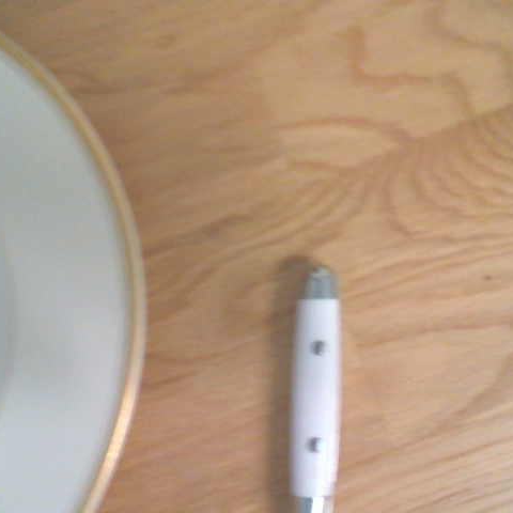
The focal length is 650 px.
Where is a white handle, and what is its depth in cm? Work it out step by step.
Location: (316, 393)
Opposite edges: (292, 389), (340, 390)
Apparent size = √((340 − 292)² + (390 − 389)²) = 48 px
True size ≈ 1.6 cm
Depth = focal length × true size ÷ apparent size = 650 × 1.6 ÷ 48 = 21.7 cm
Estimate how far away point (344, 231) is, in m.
0.238
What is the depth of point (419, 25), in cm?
24.5
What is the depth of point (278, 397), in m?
0.235
